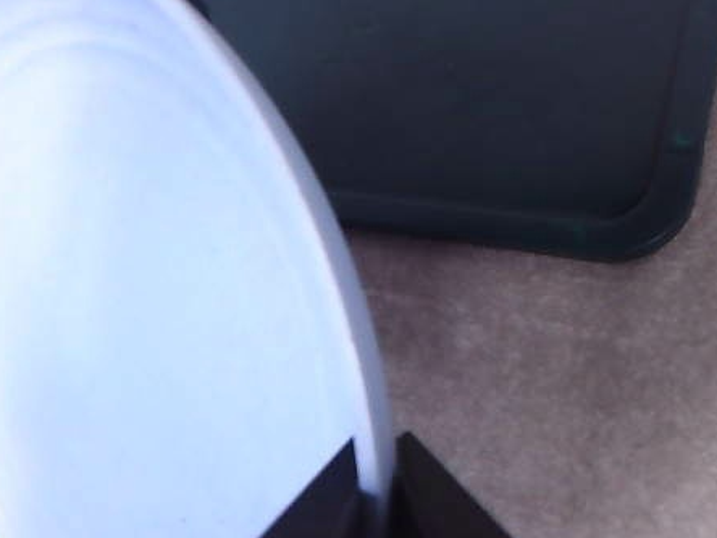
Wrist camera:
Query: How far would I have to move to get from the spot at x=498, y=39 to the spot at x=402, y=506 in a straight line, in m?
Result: 0.203 meters
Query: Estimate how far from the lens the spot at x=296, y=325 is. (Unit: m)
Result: 0.129 meters
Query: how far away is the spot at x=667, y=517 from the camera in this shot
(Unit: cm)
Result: 20.4 centimeters
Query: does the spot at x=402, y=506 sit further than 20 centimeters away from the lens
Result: no
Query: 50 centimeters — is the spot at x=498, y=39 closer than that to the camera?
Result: yes
